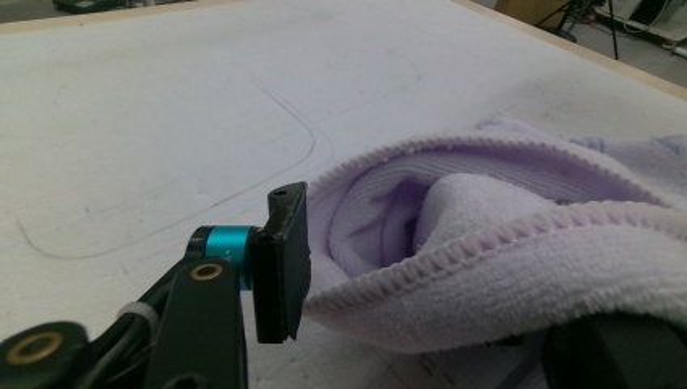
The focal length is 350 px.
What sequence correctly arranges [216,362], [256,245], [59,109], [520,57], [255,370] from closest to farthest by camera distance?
[216,362] < [256,245] < [255,370] < [59,109] < [520,57]

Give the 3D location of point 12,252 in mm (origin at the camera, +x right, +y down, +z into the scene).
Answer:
(-130, 23, 137)

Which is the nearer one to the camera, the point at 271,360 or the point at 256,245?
the point at 256,245

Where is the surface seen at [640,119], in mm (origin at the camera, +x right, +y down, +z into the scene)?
(248, -63, 291)

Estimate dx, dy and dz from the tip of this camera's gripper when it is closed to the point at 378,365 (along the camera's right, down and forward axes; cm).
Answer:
(0.3, 5.4, 1.2)

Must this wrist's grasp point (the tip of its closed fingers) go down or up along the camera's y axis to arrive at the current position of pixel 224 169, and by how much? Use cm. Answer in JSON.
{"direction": "up", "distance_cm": 2.1}

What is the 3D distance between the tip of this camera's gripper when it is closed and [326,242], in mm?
17

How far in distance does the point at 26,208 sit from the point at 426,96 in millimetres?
246

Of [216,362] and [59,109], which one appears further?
[59,109]

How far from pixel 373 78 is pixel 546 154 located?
204mm

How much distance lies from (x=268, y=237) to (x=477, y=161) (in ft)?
0.197

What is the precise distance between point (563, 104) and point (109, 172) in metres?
0.327

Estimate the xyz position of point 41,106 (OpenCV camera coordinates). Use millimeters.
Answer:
(-174, -51, 201)

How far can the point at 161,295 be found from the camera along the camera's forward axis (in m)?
0.066

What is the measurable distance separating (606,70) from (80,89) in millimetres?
461

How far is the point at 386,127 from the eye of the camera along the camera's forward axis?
0.232 m

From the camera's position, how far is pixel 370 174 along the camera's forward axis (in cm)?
10.5

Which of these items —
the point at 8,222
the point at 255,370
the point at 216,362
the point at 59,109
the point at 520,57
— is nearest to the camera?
the point at 216,362

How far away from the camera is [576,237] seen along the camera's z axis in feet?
0.200

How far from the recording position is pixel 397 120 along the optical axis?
239 millimetres

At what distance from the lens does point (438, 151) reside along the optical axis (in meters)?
0.100

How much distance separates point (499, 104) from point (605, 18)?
3059 mm

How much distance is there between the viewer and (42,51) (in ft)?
0.792

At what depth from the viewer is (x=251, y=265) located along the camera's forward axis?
7.5cm

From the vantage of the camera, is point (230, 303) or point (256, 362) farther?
point (256, 362)

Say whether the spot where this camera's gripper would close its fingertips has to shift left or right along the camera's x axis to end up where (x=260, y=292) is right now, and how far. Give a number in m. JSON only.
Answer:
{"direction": "left", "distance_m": 0.027}

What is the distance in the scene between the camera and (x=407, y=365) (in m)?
0.127
